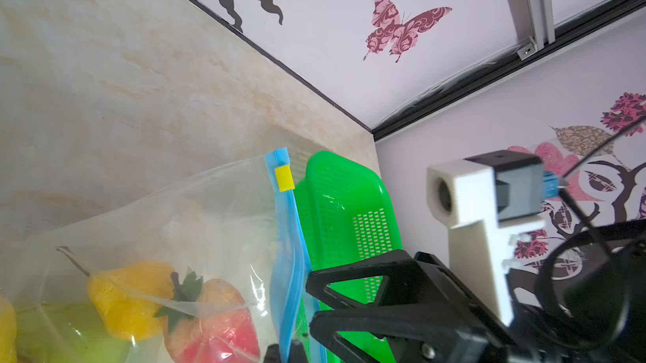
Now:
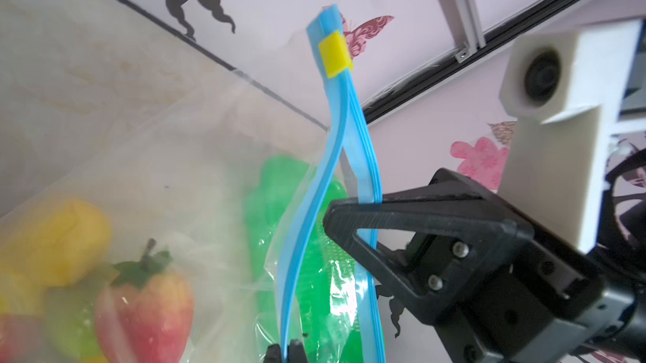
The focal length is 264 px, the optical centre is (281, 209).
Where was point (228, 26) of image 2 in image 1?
[276, 17]
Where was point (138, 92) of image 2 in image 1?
[188, 81]
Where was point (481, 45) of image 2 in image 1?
[550, 40]
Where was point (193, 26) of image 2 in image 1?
[241, 17]
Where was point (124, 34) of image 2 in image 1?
[177, 22]
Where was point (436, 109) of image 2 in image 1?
[490, 110]
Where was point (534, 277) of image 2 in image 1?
moved
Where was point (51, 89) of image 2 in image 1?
[110, 74]
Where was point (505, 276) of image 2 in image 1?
moved
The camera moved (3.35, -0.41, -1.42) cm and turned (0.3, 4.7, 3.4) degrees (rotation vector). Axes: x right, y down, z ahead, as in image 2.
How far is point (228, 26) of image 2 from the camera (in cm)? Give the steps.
In image 1: (276, 17)
Lens distortion: small, but non-square pixels can throw off triangulation
Estimated depth ≈ 54.5 cm
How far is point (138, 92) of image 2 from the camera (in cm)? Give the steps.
In image 1: (188, 81)
Lens distortion: small, but non-square pixels can throw off triangulation
Estimated depth ≈ 40.0 cm
